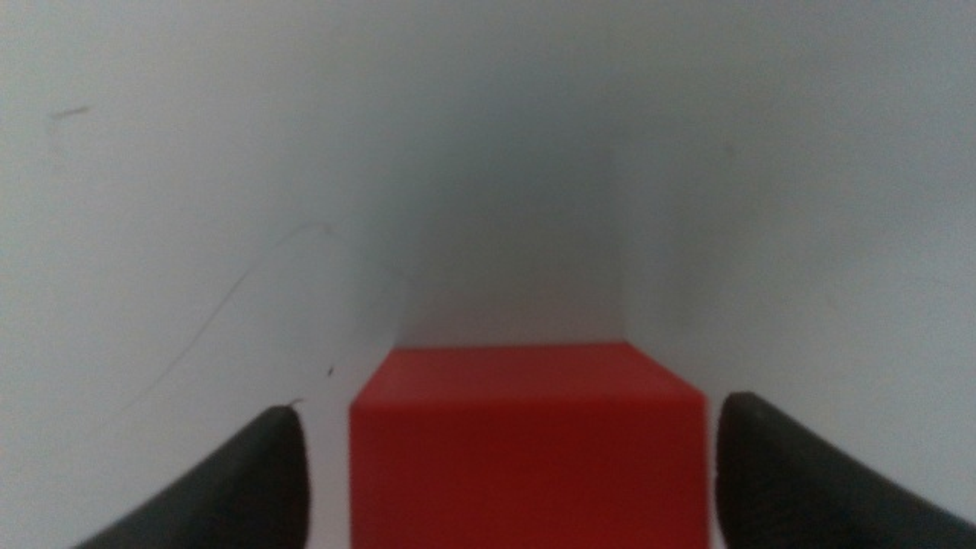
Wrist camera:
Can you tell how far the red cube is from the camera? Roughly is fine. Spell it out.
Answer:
eleven centimetres
